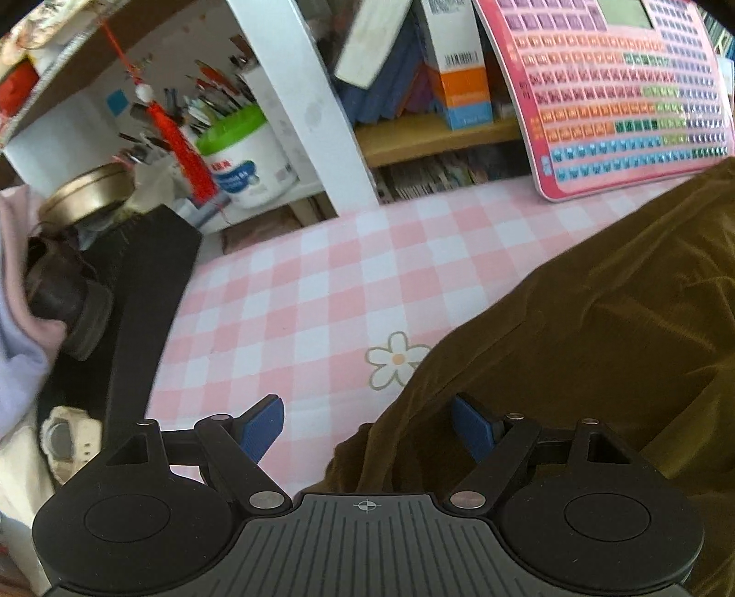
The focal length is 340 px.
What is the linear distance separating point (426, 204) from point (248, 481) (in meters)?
0.258

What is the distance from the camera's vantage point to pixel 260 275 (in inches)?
11.34

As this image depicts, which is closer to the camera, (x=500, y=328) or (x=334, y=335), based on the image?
(x=500, y=328)

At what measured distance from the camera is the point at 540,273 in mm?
168

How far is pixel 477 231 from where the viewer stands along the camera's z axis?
23.9 cm

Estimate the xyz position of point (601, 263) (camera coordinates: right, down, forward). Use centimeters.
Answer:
(13.8, -3.2, 16.8)

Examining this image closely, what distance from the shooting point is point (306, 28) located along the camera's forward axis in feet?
0.564

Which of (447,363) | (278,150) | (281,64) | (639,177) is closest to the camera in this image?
(447,363)

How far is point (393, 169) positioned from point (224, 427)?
1.033 feet

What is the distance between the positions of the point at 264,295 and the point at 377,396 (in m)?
0.137

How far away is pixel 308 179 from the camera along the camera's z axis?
349 millimetres

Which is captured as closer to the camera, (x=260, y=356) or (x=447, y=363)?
(x=447, y=363)

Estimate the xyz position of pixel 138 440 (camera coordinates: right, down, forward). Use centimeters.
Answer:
(-6.4, 3.5, 7.6)

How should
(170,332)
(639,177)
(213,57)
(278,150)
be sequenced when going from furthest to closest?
(213,57) → (278,150) → (170,332) → (639,177)

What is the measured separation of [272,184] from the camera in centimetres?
33.8

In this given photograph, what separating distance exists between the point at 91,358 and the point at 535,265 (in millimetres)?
364

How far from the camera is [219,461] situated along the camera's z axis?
0.072 metres

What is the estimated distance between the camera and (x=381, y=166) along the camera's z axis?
13.00 inches

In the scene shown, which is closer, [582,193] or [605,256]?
[605,256]

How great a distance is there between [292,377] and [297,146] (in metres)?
0.235

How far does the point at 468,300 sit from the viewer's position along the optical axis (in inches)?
8.17

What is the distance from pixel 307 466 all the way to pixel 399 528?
138 millimetres

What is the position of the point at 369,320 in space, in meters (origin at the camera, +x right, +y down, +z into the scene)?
(0.000, 0.003, 0.223)
